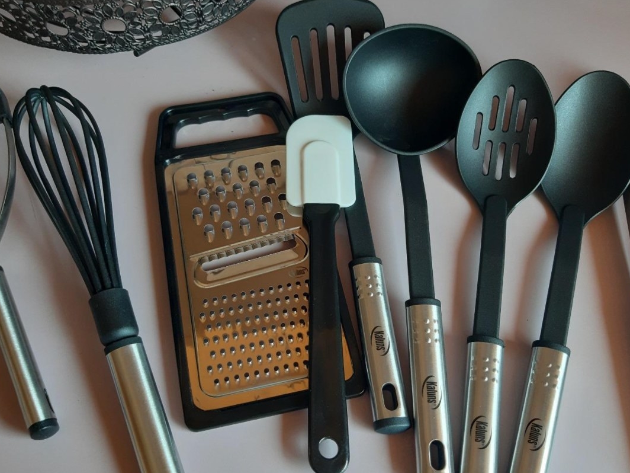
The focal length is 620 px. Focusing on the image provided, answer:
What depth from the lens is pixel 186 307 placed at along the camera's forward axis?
48 centimetres

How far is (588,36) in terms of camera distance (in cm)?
60

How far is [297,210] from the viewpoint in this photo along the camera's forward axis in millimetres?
504

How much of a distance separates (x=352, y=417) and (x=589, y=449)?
6.6 inches

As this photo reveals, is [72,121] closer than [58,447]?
No

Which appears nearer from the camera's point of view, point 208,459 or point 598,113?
point 208,459

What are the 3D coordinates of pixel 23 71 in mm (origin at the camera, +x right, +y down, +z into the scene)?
(-271, -153, 572)

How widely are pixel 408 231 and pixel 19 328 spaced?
0.30 m

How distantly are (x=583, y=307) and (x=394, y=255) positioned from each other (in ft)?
0.50

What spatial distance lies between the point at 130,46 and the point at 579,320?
423mm

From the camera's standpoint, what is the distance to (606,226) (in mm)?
513

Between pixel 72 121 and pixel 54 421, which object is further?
pixel 72 121

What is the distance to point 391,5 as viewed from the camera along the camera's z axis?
24.2 inches

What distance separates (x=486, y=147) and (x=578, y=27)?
0.61 feet

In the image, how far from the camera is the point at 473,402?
43cm

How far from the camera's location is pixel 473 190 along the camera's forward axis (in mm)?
518

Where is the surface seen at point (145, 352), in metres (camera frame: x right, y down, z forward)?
(-0.12, 0.08, 0.45)

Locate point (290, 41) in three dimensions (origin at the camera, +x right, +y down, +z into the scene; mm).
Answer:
(-22, -172, 549)

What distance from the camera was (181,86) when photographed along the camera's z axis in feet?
1.87

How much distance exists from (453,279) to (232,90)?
260 mm

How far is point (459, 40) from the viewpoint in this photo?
0.53 m
